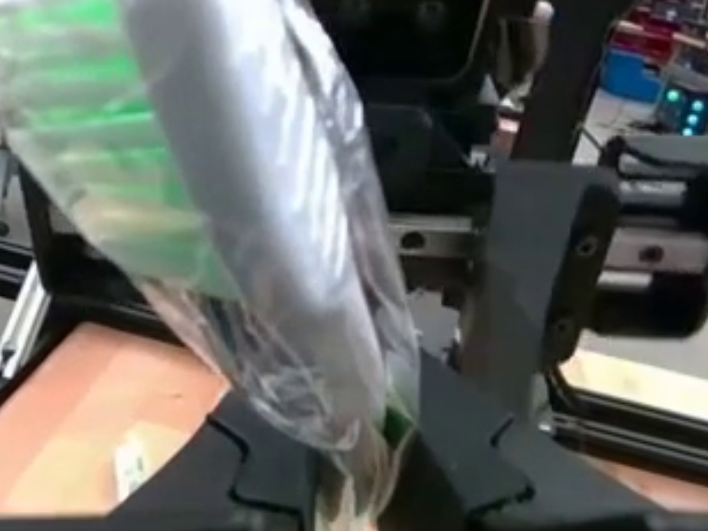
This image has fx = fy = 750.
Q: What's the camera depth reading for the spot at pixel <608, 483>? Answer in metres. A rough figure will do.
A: Estimated at 0.07 meters.
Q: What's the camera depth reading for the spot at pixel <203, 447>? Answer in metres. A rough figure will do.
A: Estimated at 0.07 meters.
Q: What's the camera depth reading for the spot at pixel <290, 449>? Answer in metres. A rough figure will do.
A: Estimated at 0.07 meters.
